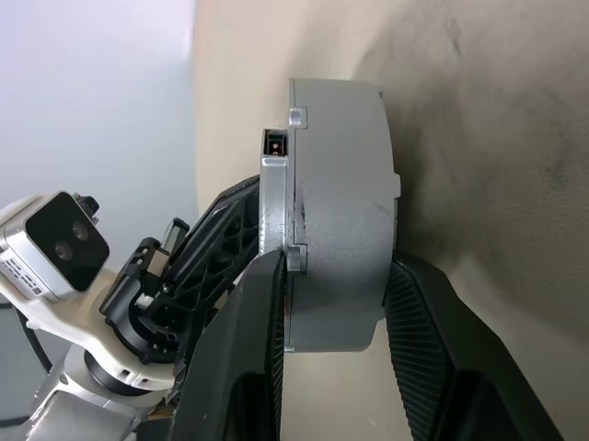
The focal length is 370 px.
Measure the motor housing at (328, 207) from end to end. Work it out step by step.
True span ≈ 7.7 cm
Edges: (323, 352), (333, 81)
Span in pixels = sqrt((333 - 323)^2 + (352 - 81)^2) = 271 px
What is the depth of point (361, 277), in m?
0.087
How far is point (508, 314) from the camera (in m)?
0.089
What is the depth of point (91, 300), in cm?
17.4
